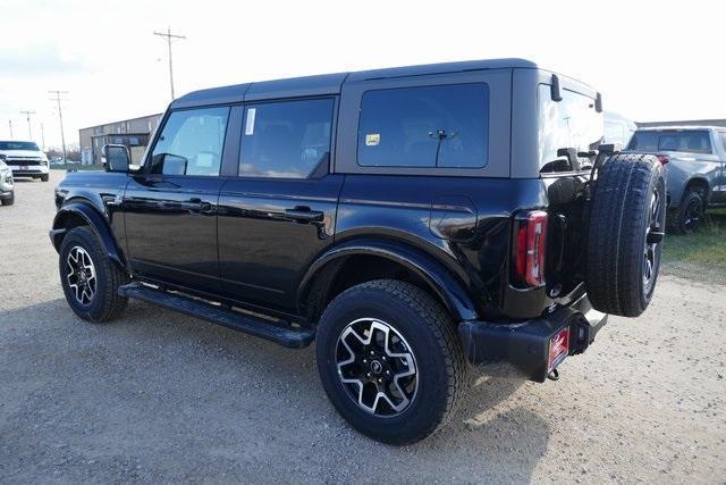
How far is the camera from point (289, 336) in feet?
10.6

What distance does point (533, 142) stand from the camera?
255 cm

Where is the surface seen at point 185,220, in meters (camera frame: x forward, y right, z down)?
(3.86, -1.29, -0.16)

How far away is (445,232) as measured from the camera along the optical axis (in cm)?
263

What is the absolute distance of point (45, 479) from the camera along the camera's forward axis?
2.59 meters

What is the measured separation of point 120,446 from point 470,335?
195cm

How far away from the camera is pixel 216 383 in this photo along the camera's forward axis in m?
3.62

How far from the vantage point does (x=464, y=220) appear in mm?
2568

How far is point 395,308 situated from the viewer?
275 centimetres

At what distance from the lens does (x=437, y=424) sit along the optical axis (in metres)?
2.72

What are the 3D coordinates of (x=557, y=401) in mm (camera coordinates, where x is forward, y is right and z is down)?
(3391, 1240, 1012)

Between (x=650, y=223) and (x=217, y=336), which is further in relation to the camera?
(x=217, y=336)

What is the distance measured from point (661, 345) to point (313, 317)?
2.87 metres

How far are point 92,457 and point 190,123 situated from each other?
2.40 meters

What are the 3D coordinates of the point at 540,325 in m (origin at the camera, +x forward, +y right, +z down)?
(2.60, 0.87, 0.40)

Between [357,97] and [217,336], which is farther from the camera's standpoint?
[217,336]

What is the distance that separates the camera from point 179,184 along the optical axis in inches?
155

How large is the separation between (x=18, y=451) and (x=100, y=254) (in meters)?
2.04

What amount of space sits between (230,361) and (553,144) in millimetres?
2699

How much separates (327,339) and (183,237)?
153cm

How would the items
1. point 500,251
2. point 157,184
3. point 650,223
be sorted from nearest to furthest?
point 500,251
point 650,223
point 157,184

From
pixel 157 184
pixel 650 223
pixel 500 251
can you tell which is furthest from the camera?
pixel 157 184

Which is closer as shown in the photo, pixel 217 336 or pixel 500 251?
pixel 500 251
